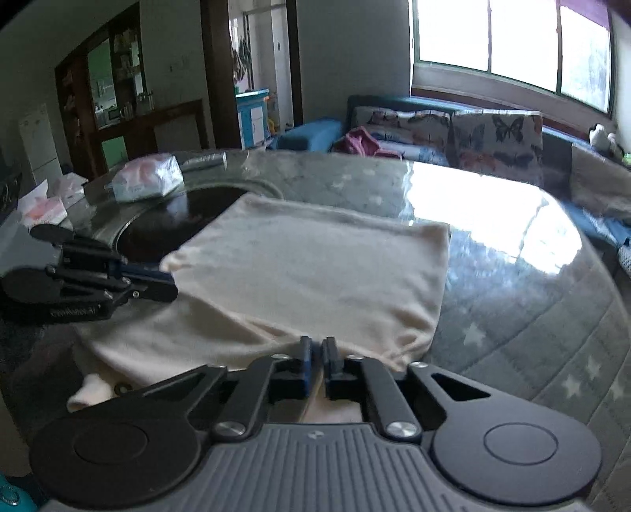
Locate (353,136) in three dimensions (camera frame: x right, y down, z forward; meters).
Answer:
(0.206, -0.763, 1.507)

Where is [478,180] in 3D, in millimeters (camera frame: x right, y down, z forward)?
(313, -179, 485)

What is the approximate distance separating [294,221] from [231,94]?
2.357 meters

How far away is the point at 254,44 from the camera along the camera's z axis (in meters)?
2.984

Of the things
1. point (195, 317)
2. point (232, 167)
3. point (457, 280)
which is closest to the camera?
point (195, 317)

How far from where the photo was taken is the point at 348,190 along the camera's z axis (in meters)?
0.438

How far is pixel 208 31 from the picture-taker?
159.1 centimetres

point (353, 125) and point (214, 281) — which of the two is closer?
point (214, 281)

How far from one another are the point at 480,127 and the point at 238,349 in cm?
180.5

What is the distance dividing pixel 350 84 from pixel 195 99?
1278mm

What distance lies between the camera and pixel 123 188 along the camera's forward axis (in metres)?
0.445

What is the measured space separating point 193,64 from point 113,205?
6.938 ft

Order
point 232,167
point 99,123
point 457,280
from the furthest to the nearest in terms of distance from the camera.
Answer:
point 99,123
point 232,167
point 457,280

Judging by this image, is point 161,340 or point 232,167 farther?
point 232,167

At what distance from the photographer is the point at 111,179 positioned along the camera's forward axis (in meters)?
0.622

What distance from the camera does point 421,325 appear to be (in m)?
0.217

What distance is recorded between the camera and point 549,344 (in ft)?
0.628

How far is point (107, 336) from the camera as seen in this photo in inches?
7.71

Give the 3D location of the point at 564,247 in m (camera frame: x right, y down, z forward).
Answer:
(0.351, -0.037, 0.305)

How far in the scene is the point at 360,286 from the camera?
0.841 feet

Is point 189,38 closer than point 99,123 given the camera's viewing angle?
Yes

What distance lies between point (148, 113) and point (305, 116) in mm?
1179

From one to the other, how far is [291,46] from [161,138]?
1.409 m
